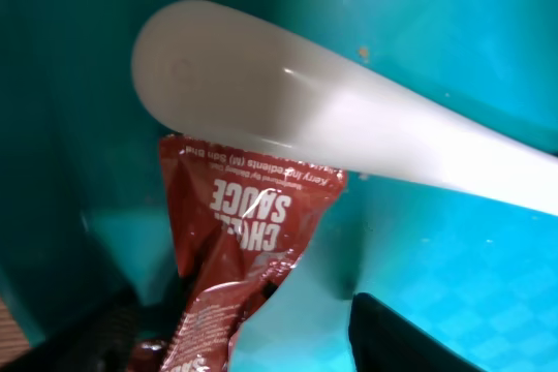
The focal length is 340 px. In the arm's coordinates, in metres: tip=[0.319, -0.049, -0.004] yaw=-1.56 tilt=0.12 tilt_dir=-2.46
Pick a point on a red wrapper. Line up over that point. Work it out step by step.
Red wrapper: pixel (249, 197)
Where the gripper would land: (241, 305)
Gap right in the picture: about 0.000 m
Gap up in the picture: about 0.041 m
Picture right, in the arm's axes = (cos(yaw), sin(yaw)) = (cos(-1.56), sin(-1.56)) = (0.011, -1.000)
Picture up, in the arm's axes = (-sin(yaw), cos(yaw)) = (1.000, 0.011)
Move = gap right * picture right + gap up * picture up = 0.000 * (0.011, -1.000) + 0.041 * (1.000, 0.011) = (0.041, 0.000) m
Target = tip + move = (0.319, -0.049) + (0.041, 0.000) = (0.360, -0.049) m
Distance to move = sqrt(0.041^2 + 0.000^2) = 0.041 m
Lined up before the move (within 0.02 m)? 0.041 >= 0.02, so no
